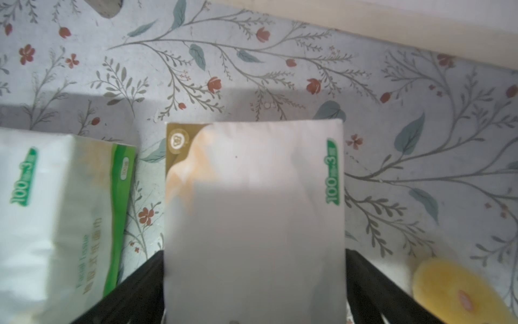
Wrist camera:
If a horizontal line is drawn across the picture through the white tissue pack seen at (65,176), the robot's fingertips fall below it.
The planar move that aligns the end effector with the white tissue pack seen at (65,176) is 0.104 m to the left and 0.036 m up.
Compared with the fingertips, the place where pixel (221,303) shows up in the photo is lower.
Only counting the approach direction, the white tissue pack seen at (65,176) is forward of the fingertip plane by 0.020 m.
